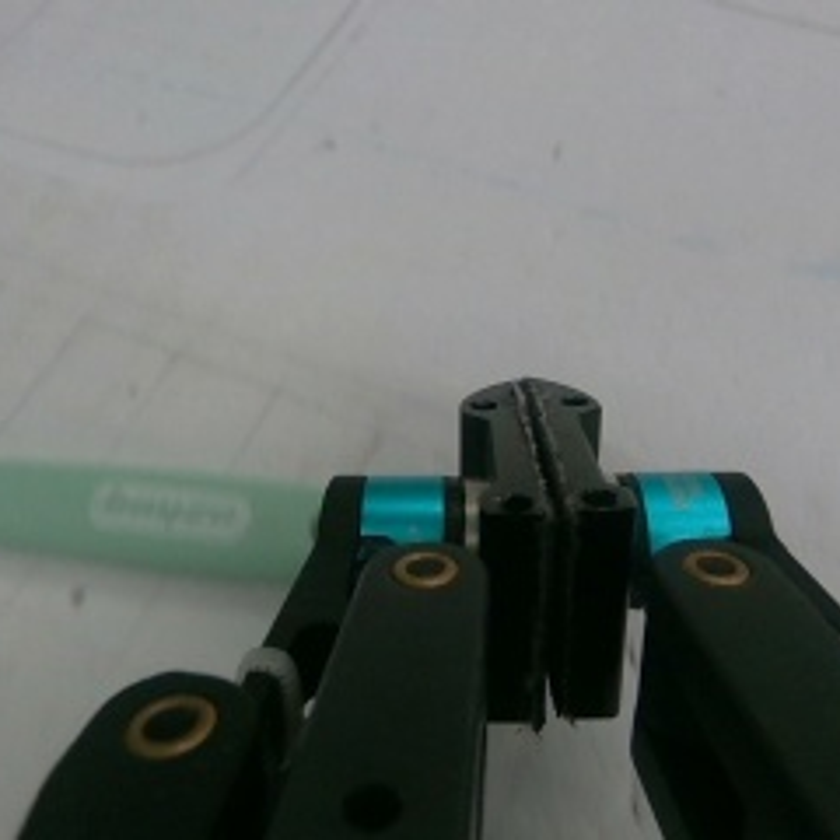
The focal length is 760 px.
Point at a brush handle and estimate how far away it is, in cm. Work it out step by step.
Location: (152, 516)
Opposite edges: (4, 543), (14, 463)
Apparent size = √((14 - 4)² + (543 - 463)²) = 81 px
Actual size ≈ 1.3 cm
Depth = focal length × actual size / apparent size = 760 × 1.3 / 81 = 12.2 cm
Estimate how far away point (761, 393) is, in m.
0.13
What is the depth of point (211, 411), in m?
0.13
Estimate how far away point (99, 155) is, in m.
0.15
